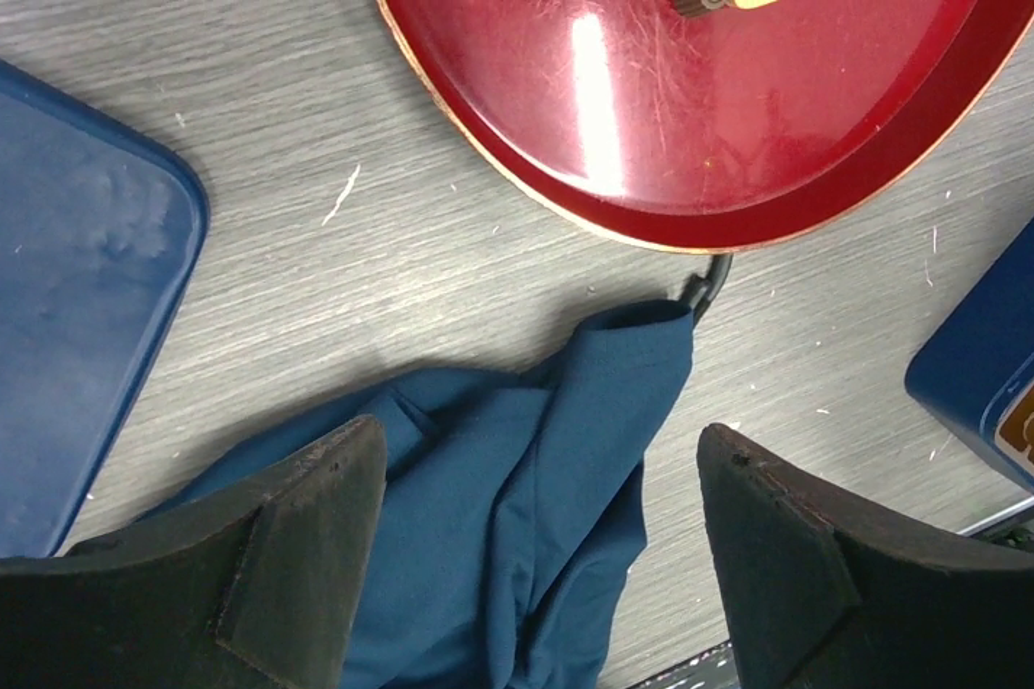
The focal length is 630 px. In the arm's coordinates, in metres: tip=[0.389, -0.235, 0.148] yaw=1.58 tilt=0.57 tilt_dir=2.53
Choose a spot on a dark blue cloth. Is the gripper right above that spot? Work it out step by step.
Dark blue cloth: at (509, 537)
Spot straight below the gripper: (435, 276)
Error right in the picture ≈ 0.021 m
Error up in the picture ≈ -0.120 m
Picture right, in the arm's axes = (cos(yaw), sin(yaw)) = (cos(1.58), sin(1.58)) = (-0.009, 1.000)
Picture up, in the arm's axes = (-sin(yaw), cos(yaw)) = (-1.000, -0.009)
Move = error right × picture right + error up × picture up = 0.021 × (-0.009, 1.000) + (-0.120) × (-1.000, -0.009) = (0.120, 0.022) m
Target = tip + move = (0.389, -0.235) + (0.120, 0.022) = (0.509, -0.213) m
Distance to move = √(0.120² + 0.022²) = 0.122 m
Lined up (within 0.02 m)? 0.122 ≥ 0.02, so no
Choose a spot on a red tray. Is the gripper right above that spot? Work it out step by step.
Red tray: at (701, 131)
Spot straight below the gripper: (435, 276)
Error right in the picture ≈ 0.117 m
Error up in the picture ≈ 0.055 m
Picture right, in the arm's axes = (cos(yaw), sin(yaw)) = (cos(1.58), sin(1.58)) = (-0.009, 1.000)
Picture up, in the arm's axes = (-sin(yaw), cos(yaw)) = (-1.000, -0.009)
Move = error right × picture right + error up × picture up = 0.117 × (-0.009, 1.000) + 0.055 × (-1.000, -0.009) = (-0.056, 0.117) m
Target = tip + move = (0.389, -0.235) + (-0.056, 0.117) = (0.333, -0.118) m
Distance to move = √((-0.056)² + 0.117²) = 0.130 m
Lined up (within 0.02 m)? 0.130 ≥ 0.02, so no
